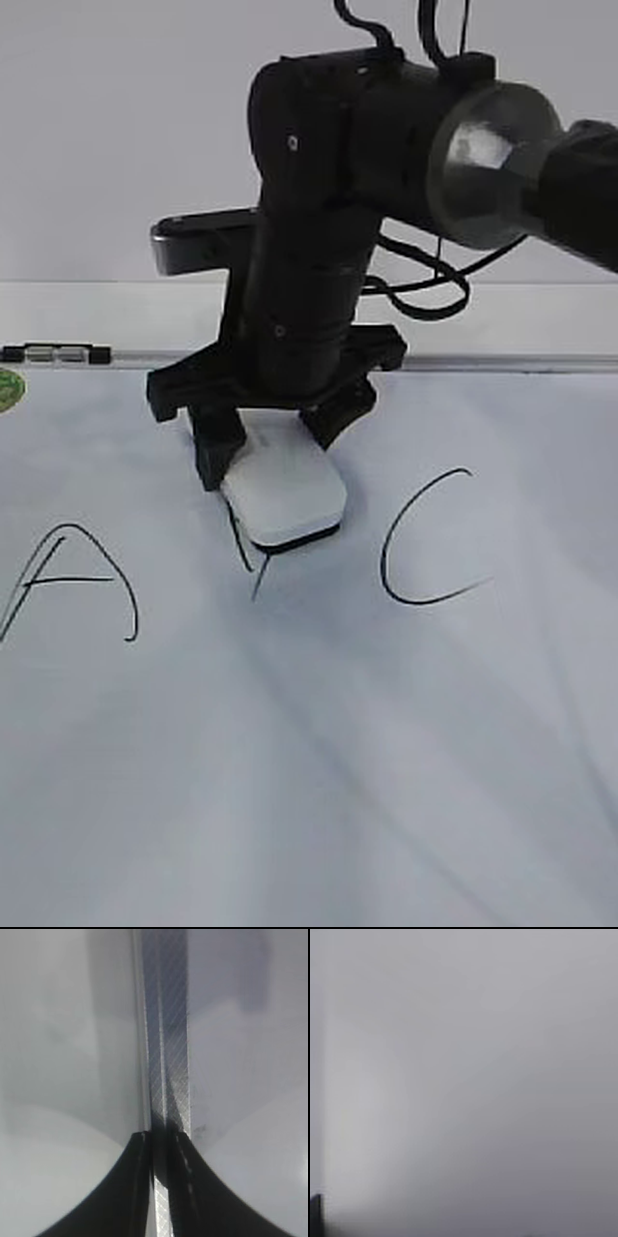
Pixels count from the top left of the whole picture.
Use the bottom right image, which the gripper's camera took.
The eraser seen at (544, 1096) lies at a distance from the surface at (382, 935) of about 0.033 meters.
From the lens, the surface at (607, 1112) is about 0.104 meters away.
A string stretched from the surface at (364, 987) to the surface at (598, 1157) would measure 0.042 meters.
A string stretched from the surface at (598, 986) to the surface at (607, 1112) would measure 0.018 meters.
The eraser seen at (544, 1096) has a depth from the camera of 0.106 meters.
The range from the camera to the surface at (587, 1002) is 0.103 meters.
